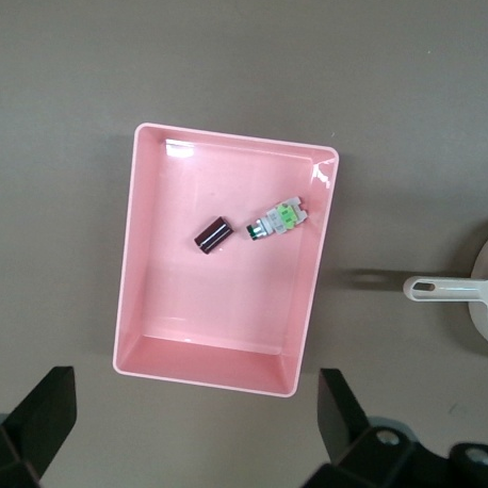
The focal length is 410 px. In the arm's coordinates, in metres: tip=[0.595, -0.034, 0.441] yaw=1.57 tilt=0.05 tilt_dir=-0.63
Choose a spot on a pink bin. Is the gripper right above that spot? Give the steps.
Pink bin: pixel (126, 254)
Going straight down, the gripper lands at: (225, 239)
Offset right in the image ~ -0.120 m
Offset up in the image ~ -0.003 m
Image right, in the arm's axes = (cos(yaw), sin(yaw)) = (cos(1.57), sin(1.57)) = (0.001, 1.000)
Image up, in the arm's axes = (-sin(yaw), cos(yaw)) = (-1.000, 0.001)
Move = offset right * image right + offset up * image up = -0.120 * (0.001, 1.000) + (-0.003) * (-1.000, 0.001) = (0.003, -0.120) m
Target = tip + move = (0.595, -0.034) + (0.003, -0.120) = (0.598, -0.154) m
Length of the move = sqrt(0.003**2 + (-0.120)**2) = 0.120 m
Lined up (within 0.02 m)? 0.120 >= 0.02, so no
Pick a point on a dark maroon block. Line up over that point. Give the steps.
Dark maroon block: pixel (214, 236)
Going straight down, the gripper lands at: (225, 239)
Offset right in the image ~ -0.015 m
Offset up in the image ~ 0.008 m
Image right, in the arm's axes = (cos(yaw), sin(yaw)) = (cos(1.57), sin(1.57)) = (0.001, 1.000)
Image up, in the arm's axes = (-sin(yaw), cos(yaw)) = (-1.000, 0.001)
Move = offset right * image right + offset up * image up = -0.015 * (0.001, 1.000) + 0.008 * (-1.000, 0.001) = (-0.008, -0.015) m
Target = tip + move = (0.595, -0.034) + (-0.008, -0.015) = (0.587, -0.049) m
Length of the move = sqrt((-0.008)**2 + (-0.015)**2) = 0.017 m
Lined up before moving (within 0.02 m)? 0.017 < 0.02, so yes
